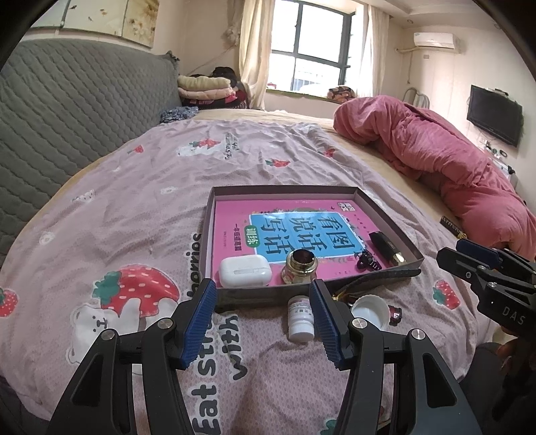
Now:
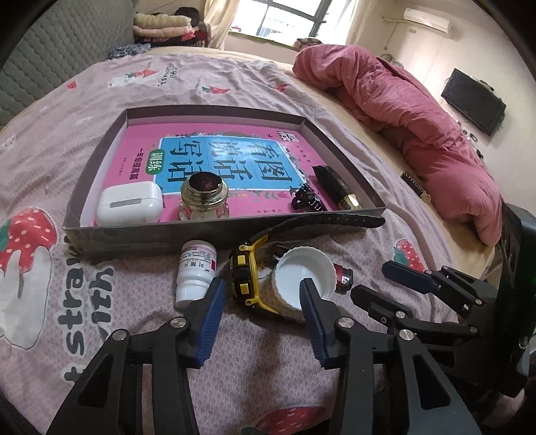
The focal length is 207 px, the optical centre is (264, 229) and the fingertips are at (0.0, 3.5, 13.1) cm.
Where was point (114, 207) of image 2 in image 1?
[238, 274]
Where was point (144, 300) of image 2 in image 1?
[263, 336]
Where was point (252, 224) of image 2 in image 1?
[334, 283]
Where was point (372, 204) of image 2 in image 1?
[414, 257]
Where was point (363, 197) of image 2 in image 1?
[407, 253]
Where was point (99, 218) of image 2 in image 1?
[226, 281]
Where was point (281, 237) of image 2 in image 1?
[352, 290]
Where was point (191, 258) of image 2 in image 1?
[299, 307]
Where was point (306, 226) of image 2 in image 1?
[369, 281]
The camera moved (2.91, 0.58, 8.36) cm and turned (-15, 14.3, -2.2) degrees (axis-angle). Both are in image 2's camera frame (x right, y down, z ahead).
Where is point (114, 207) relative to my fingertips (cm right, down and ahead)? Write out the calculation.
In image 1: (238, 274)
Lens distortion: too large to triangulate
Depth by eye ≈ 12.4 cm
Right of the camera ≈ -11.2 cm
Down from the camera ≈ -1.6 cm
From the fingertips = (right, down, depth) - fingertips = (-11.2, -1.6, 12.4) - (0.0, 3.5, 13.1) = (-11.2, -5.1, -0.7) cm
Between the fingers? no
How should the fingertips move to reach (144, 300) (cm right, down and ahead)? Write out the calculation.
In image 1: (263, 336)
Lens distortion: too large to triangulate
Depth by eye ≈ 11.8 cm
Right of the camera ≈ -8.2 cm
Down from the camera ≈ 4.8 cm
From the fingertips = (right, down, depth) - fingertips = (-8.2, 4.8, 11.8) - (0.0, 3.5, 13.1) = (-8.2, 1.3, -1.3) cm
Between the fingers? no
